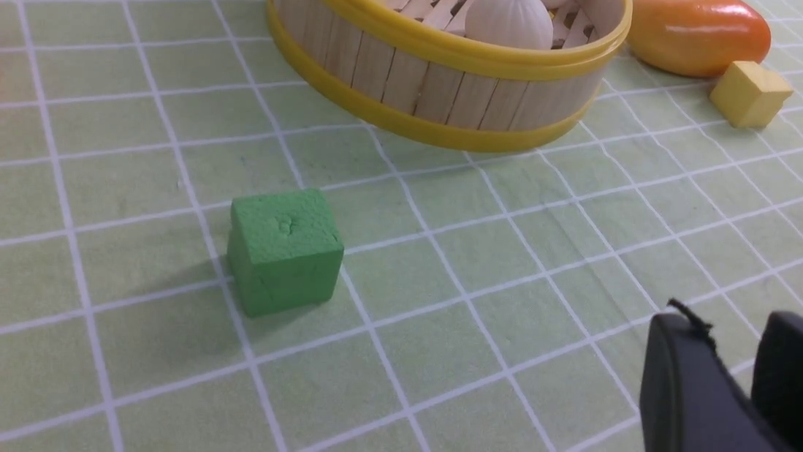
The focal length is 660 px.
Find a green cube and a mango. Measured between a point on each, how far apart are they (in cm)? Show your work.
Green cube: at (283, 240), depth ≈ 24.8 cm
Mango: at (699, 30), depth ≈ 47.7 cm
Gap across the image ≈ 27.1 cm
Depth gap = 47.7 − 24.8 = 22.9 cm
Distance = √(gap across the image² + depth gap²) = √(27.1² + 22.9²) = 35.5 cm
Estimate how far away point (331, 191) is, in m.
0.317
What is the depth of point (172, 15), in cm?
36.8
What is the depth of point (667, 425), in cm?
9.6
